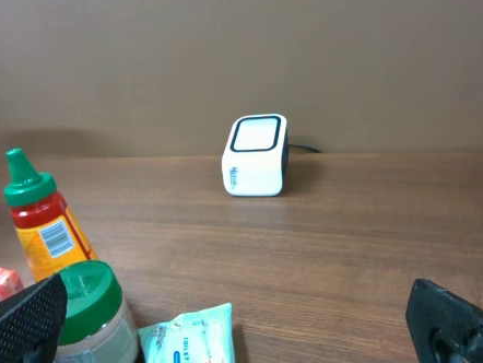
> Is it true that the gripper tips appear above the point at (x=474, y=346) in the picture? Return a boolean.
True
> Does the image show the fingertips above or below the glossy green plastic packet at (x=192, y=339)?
Above
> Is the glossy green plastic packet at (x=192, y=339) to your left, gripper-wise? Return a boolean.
True
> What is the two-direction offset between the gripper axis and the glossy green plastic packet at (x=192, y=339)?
3.5 centimetres left, then 16.2 centimetres down
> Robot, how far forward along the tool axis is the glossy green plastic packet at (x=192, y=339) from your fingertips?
11.8 centimetres
